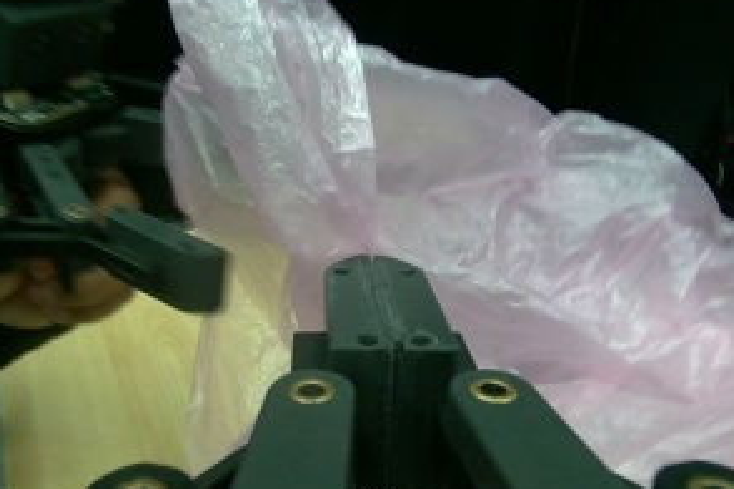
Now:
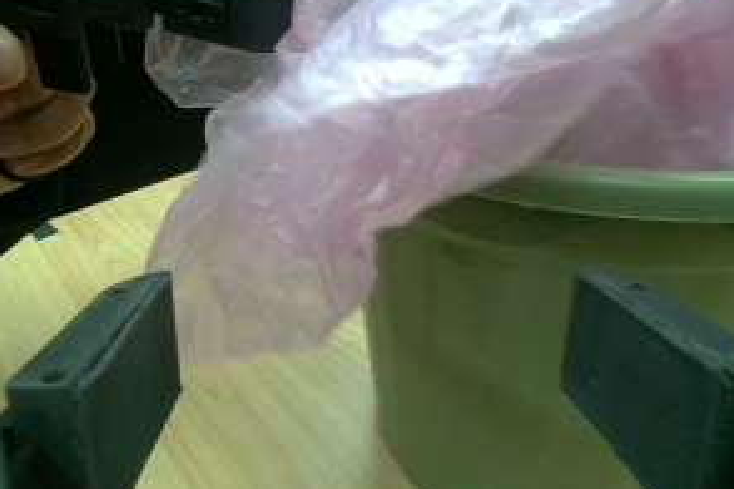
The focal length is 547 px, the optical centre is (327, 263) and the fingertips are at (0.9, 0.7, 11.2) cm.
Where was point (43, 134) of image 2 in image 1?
[77, 295]
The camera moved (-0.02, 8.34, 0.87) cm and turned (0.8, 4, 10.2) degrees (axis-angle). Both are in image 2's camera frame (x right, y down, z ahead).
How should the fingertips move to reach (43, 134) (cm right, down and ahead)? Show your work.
Match in image 1: (77, 295)
Lens distortion: small
Without the rotation = (77, 295) rotated by (-0.8, -4, -10.2) degrees = (40, 353)
Shift in y = 353 - 134 = 219 px
Pixels from centre = 353 - 263 = 90 px
Depth = (focal length * move down - pixels from centre * move ahead) / shift = (547 * 8.34 - 90 * 0.87) / 219 = (4561.98 - 78.3) / 219 = 4483.68 / 219 = 20.5 cm
Right of the camera = (x - centre x) * depth / focal length = (43 - 327) * 20.5 / 547 = -10.6 cm
Down from the camera = (y - centre y) * depth / focal length = (134 - 263) * 20.5 / 547 = -4.8 cm
Offset = (right, down, depth) - fingertips = (-10.6, -4.8, 20.5) - (0.9, 0.7, 11.2) = (-11.5, -5.5, 9.3) cm
Would closing now pinch that exact spot? no
